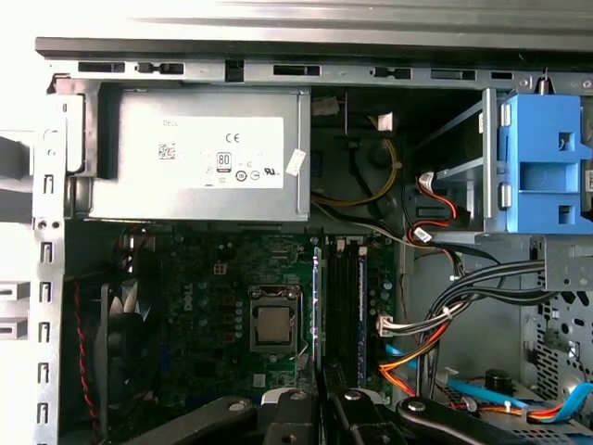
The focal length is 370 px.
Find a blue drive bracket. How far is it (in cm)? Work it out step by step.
Position in the image: (542, 150)
Edges: (545, 95), (545, 233)
Apparent size = 233 − 95 = 138 px
Actual size ≈ 8.0 cm
Distance = focal length × actual size / apparent size = 370 × 8.0 / 138 = 21.4 cm
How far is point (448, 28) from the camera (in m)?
0.207
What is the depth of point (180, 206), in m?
0.218
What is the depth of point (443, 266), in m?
0.379
